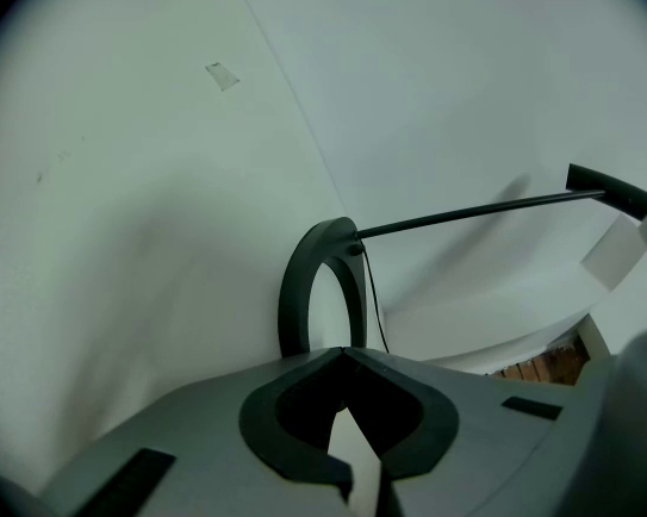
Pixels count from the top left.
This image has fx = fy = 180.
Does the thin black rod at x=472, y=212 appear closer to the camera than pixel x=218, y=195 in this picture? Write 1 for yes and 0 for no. 0
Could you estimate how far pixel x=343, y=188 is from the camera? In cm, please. 27.3
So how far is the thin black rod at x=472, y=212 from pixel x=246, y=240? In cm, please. 21.5
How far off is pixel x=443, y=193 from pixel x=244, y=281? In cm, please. 30.4
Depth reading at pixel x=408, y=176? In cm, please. 24.1
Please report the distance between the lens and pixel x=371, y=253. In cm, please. 33.8
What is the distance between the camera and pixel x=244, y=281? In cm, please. 8.1
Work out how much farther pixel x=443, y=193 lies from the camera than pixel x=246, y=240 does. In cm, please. 15.6
